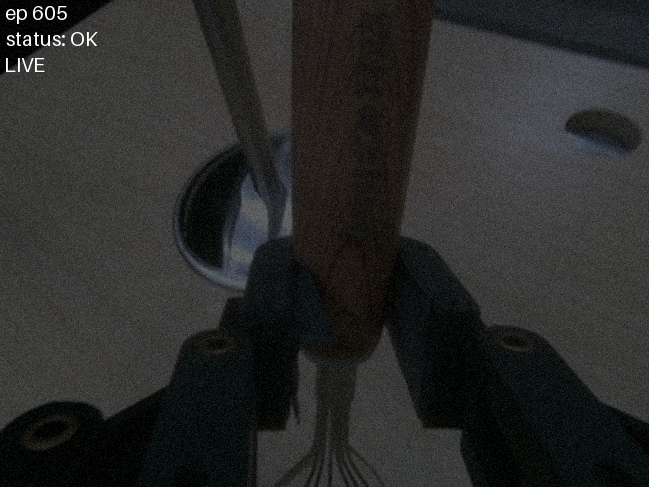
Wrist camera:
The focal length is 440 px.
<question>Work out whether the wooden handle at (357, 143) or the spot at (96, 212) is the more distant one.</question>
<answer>spot at (96, 212)</answer>
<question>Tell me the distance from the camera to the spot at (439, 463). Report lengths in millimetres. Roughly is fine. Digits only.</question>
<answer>221</answer>
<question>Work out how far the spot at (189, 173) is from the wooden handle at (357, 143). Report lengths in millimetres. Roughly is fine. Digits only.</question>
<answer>289</answer>
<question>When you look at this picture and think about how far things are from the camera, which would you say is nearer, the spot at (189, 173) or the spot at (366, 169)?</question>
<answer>spot at (366, 169)</answer>
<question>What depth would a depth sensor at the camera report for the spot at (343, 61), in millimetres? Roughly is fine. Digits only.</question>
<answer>76</answer>
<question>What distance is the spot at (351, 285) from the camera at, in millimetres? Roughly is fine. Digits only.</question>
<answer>91</answer>
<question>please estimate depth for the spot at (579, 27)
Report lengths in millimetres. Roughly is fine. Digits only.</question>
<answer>1274</answer>
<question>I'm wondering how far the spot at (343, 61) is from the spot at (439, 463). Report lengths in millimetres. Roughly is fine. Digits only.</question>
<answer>209</answer>
